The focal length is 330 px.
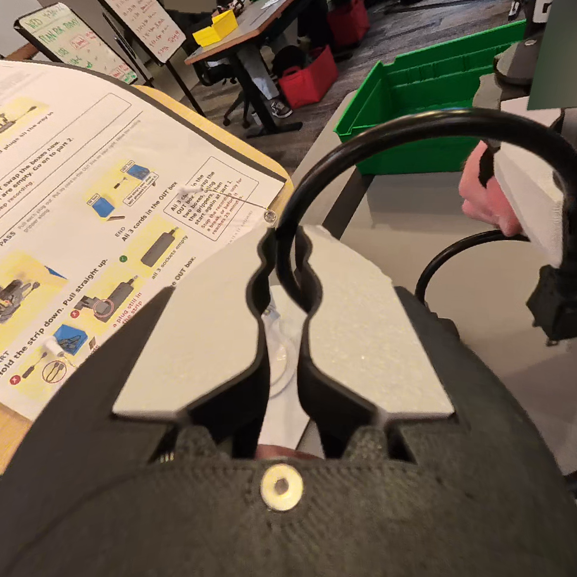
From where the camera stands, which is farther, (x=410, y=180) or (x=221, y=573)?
(x=410, y=180)

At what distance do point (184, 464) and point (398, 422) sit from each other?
38 millimetres

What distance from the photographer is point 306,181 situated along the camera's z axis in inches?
4.57

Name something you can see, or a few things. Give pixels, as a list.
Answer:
- glossy black power cord (425, 127)

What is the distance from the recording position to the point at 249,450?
348mm

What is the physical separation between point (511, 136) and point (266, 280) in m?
0.09

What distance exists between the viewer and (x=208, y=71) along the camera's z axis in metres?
2.65

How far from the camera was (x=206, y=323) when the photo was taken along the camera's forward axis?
8.3 centimetres

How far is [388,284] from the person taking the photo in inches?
3.74

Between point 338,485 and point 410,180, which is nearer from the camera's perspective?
point 338,485

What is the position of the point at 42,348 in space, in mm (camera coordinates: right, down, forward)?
(-188, 44, 257)

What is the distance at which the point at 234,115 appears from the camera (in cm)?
326.8

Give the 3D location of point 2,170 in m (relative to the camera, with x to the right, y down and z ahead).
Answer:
(-0.255, -0.107, 0.284)

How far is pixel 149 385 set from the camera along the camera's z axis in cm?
6.9

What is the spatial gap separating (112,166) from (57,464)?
12.53 inches

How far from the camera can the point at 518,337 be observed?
0.33m

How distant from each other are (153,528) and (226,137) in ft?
1.20

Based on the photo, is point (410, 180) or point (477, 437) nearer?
point (477, 437)
